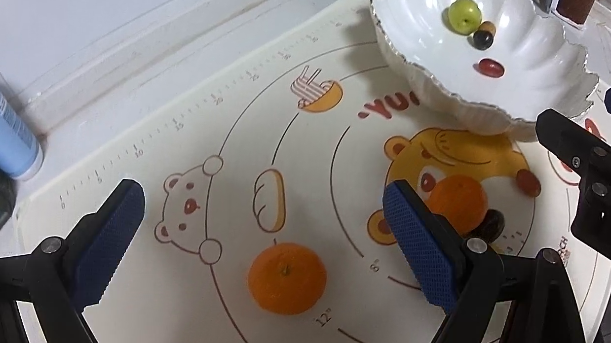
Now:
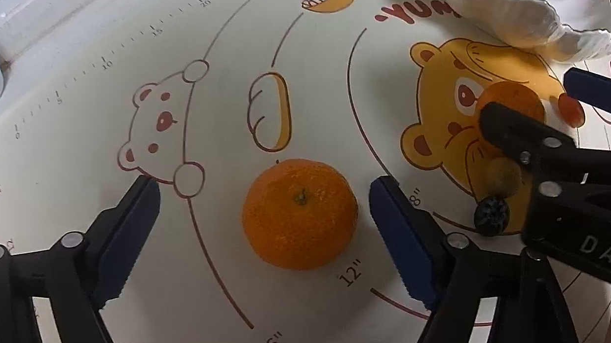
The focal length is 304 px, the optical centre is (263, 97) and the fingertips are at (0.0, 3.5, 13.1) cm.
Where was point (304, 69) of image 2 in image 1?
[297, 165]
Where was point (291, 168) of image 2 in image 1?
[281, 251]
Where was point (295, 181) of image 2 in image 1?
[282, 260]
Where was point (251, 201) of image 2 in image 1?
[254, 270]
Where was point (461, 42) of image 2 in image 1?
[431, 132]
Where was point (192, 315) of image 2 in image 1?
out of view
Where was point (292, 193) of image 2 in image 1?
[280, 267]
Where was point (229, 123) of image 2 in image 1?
[239, 209]
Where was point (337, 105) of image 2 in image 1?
[320, 196]
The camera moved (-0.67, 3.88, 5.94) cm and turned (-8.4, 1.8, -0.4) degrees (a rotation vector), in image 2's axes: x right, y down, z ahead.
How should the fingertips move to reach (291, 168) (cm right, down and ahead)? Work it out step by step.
Match in image 1: (281, 251)
Lens distortion: too large to triangulate
Estimated depth ~ 11.7 cm
Right of the camera = (x - centre x) * depth / focal length = (291 - 263) * 11.7 / 304 = 1.1 cm
Down from the camera = (y - centre y) * depth / focal length = (168 - 97) * 11.7 / 304 = 2.7 cm
Offset = (right, down, depth) - fingertips = (1.1, 2.7, 11.7) - (0.0, 3.5, 13.1) = (1.1, -0.8, -1.4) cm
Between the fingers? maybe
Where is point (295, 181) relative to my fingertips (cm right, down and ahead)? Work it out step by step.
Match in image 1: (282, 260)
Lens distortion: too large to triangulate
Estimated depth ~ 11.1 cm
Right of the camera = (x - centre x) * depth / focal length = (295 - 263) * 11.1 / 304 = 1.2 cm
Down from the camera = (y - centre y) * depth / focal length = (181 - 97) * 11.1 / 304 = 3.1 cm
Offset = (right, down, depth) - fingertips = (1.2, 3.1, 11.1) - (0.0, 3.5, 13.1) = (1.2, -0.4, -2.0) cm
Between the fingers? yes
